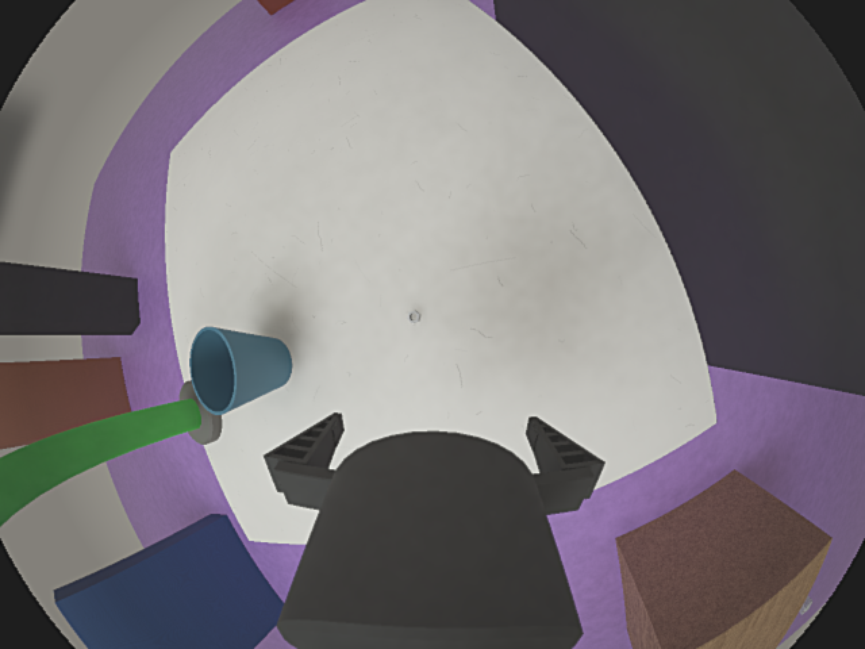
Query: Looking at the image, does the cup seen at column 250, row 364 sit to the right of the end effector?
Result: No.
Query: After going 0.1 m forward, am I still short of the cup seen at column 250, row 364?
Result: No.
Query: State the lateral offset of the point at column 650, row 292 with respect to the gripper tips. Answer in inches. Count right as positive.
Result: +7.1
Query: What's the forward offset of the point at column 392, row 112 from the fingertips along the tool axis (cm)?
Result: 19.2
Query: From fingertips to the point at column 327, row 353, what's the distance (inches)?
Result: 6.5
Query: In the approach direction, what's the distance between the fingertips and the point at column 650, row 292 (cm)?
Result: 8.8
